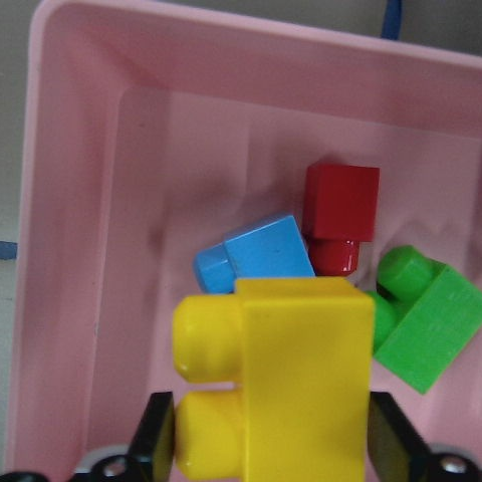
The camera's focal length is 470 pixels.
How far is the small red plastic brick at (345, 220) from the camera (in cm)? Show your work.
Actual size ~ 3.8 cm
Opposite edges: (303, 216), (373, 223)
Apparent size = sqrt((373 - 303)**2 + (223 - 216)**2) = 70 px
Distance from the camera = focal length * actual size / apparent size = 470 * 3.8 / 70 = 25.5 cm
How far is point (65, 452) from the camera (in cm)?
24.1
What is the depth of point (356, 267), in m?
0.28
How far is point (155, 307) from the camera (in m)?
0.27
